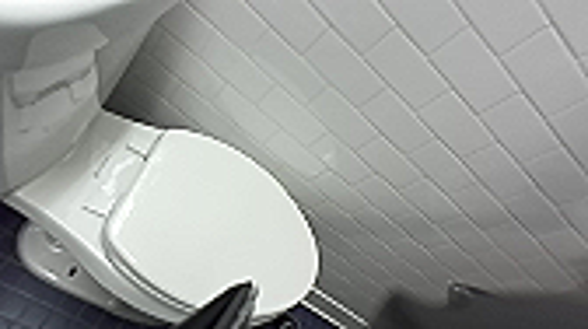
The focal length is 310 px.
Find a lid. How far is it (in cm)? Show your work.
Position in the image: (208, 232)
Edges: (137, 182), (303, 293)
Apparent size = √((303 − 137)² + (293 − 182)²) = 200 px
Physical size ≈ 39.2 cm
Depth = focal length × physical size ÷ apparent size = 310 × 39.2 ÷ 200 = 60.8 cm
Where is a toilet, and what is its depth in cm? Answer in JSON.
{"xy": [166, 222], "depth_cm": 54.4}
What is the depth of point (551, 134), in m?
0.563
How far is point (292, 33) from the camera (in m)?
0.553
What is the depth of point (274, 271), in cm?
63.9
